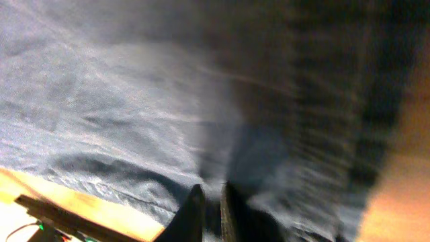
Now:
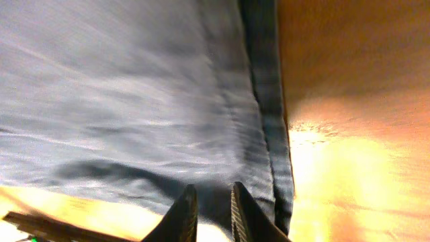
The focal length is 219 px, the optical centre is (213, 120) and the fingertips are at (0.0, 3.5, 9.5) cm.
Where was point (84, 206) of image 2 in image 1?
[90, 201]
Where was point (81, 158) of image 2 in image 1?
[80, 150]
